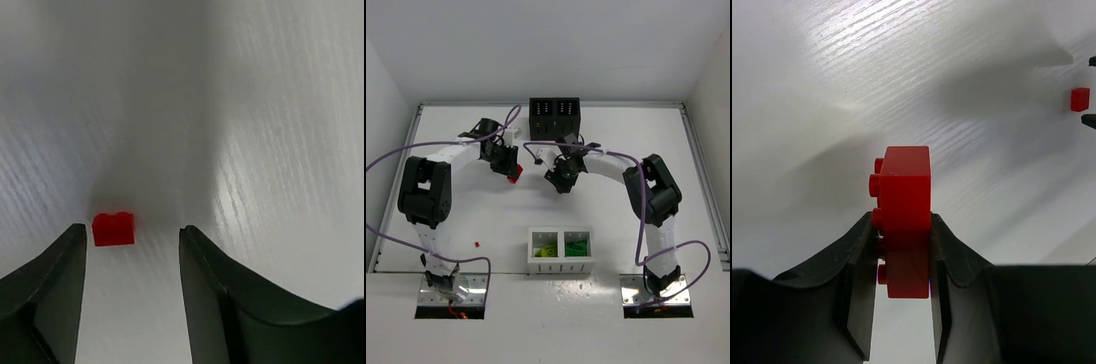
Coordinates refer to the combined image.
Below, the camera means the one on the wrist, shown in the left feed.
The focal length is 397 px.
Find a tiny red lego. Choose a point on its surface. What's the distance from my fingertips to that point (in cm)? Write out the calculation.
Where the fingertips would meet: pixel (131, 233), depth ~ 14.9 cm
Tiny red lego: pixel (113, 228), depth ~ 15.4 cm
Ahead = object depth - fingertip depth = 15.4 - 14.9 = 0.5 cm
Right of the fingertips ~ -0.7 cm
Down from the fingertips ~ -0.1 cm
Straight-line distance = sqrt(ahead**2 + right**2 + down**2) = sqrt(0.5**2 + (-0.7)**2 + (-0.1)**2) = 0.9 cm
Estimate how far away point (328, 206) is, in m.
0.15
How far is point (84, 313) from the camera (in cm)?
17.5
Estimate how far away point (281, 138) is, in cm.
14.6
